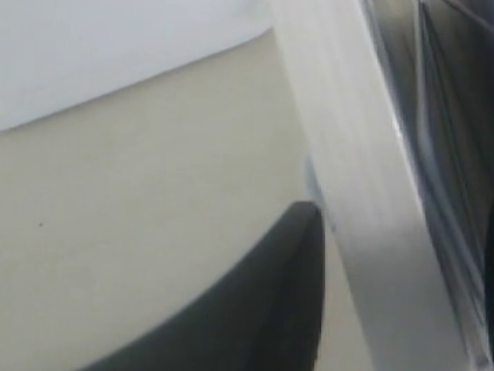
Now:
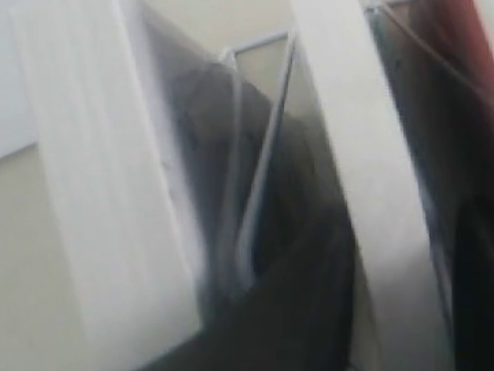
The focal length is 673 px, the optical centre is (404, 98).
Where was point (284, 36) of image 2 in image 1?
out of view
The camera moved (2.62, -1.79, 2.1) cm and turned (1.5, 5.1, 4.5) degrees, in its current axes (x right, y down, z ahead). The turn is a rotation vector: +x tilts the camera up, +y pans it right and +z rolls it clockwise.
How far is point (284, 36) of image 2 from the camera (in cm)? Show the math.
In image 1: out of view, so can't triangulate
Estimated depth: about 32.6 cm
